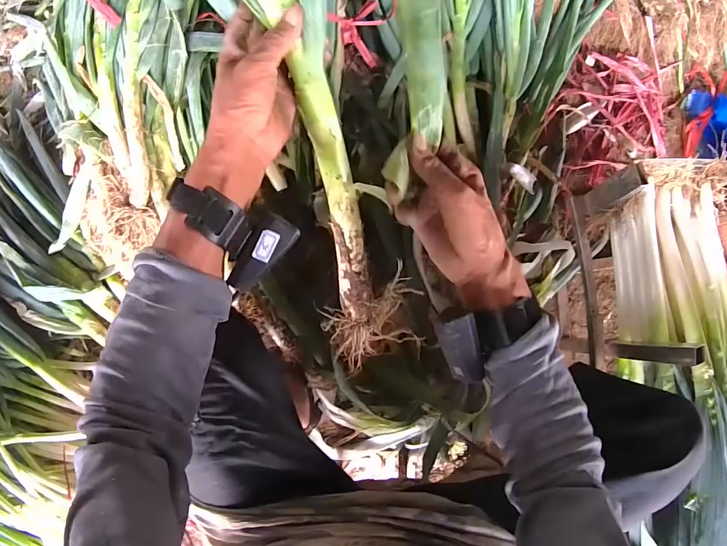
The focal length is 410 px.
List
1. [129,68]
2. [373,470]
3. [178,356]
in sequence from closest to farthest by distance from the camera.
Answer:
[178,356] → [129,68] → [373,470]

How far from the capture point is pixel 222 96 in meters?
0.285

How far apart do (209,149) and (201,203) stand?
0.147 feet

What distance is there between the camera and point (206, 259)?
0.979 ft

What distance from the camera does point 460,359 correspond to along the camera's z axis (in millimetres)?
345

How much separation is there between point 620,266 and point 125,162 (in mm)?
853

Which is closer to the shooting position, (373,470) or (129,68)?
(129,68)

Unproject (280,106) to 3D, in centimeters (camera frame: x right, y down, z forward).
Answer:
(-6.9, -14.4, 32.5)

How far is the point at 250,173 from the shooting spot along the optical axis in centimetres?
31.2

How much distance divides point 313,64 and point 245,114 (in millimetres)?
83

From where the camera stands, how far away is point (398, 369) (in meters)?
0.691

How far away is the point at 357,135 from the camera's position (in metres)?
0.761

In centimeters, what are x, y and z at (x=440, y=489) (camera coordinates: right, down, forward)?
(12.4, 32.0, 53.7)

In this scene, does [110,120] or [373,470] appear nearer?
[110,120]

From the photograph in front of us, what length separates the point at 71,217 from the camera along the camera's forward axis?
64.0 cm

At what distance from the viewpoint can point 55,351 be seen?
0.716 m

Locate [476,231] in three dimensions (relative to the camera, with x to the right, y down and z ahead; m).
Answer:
(0.096, -0.034, 0.332)

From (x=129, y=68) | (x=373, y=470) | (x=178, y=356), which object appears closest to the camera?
(x=178, y=356)

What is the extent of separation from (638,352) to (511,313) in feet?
1.174

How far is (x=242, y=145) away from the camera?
29.6cm

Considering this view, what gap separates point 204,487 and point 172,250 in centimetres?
25.6

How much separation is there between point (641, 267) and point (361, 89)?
64.8cm

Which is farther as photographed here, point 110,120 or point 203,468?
point 110,120
